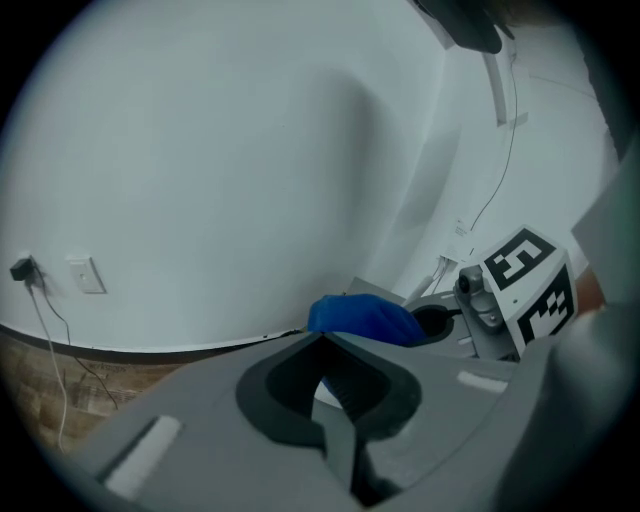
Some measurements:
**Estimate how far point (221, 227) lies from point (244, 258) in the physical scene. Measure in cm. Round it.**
8 centimetres

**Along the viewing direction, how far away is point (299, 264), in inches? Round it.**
15 inches

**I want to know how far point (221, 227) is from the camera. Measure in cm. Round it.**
24 centimetres

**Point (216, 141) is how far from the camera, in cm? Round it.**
17 centimetres

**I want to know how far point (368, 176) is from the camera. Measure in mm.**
342 millimetres

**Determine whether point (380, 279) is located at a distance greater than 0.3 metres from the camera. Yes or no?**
yes

